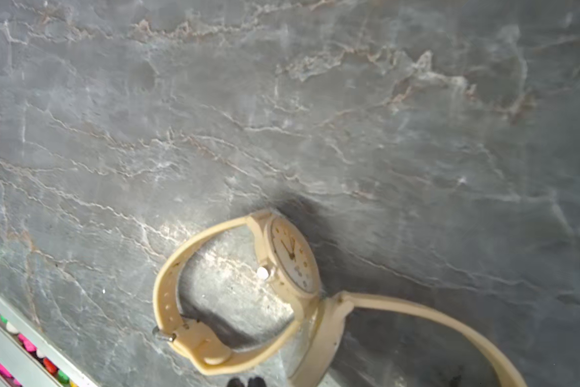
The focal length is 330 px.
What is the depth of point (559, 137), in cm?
10.7
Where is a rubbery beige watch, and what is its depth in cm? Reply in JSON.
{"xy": [287, 269], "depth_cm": 11.4}
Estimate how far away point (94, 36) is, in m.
0.175
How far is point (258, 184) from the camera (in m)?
0.145
